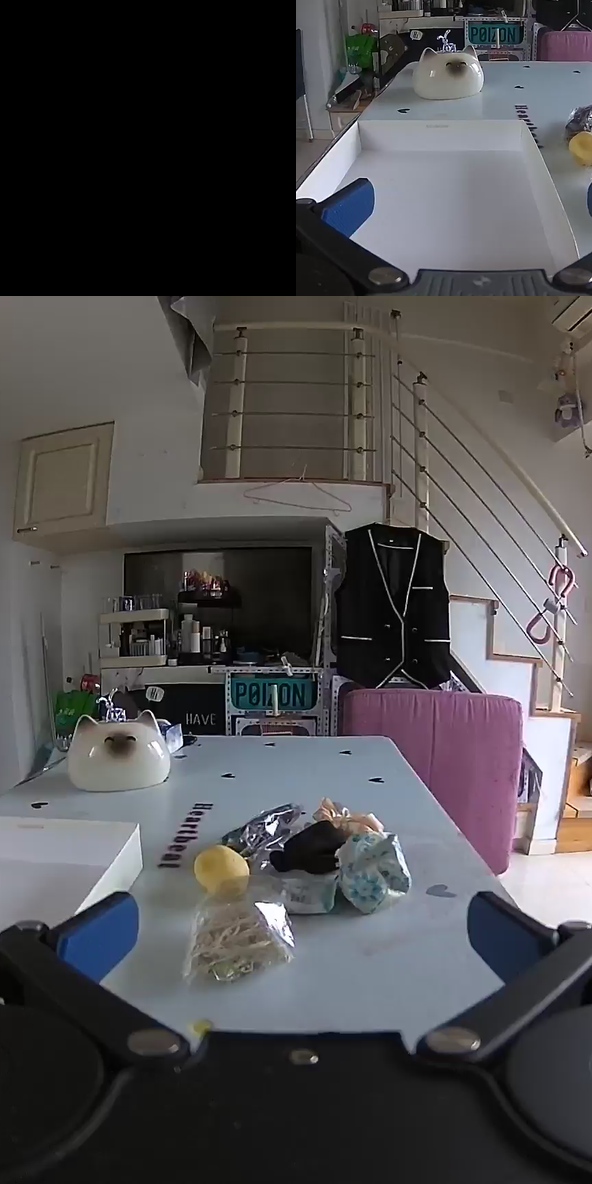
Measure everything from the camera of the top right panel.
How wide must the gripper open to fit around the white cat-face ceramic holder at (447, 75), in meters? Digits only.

0.116

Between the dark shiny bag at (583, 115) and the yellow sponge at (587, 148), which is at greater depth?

dark shiny bag

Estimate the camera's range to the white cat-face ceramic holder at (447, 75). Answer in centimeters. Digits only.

75.4

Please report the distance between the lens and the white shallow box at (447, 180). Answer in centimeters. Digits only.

42.9

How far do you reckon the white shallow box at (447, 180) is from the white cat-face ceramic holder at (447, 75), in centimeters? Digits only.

36.8

